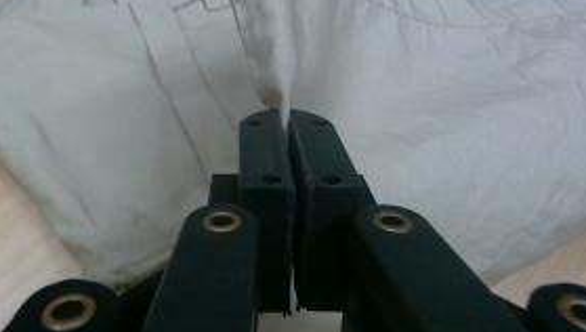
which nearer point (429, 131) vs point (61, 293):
point (61, 293)
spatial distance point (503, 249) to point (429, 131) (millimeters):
50
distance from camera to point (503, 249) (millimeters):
180
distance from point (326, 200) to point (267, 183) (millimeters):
11
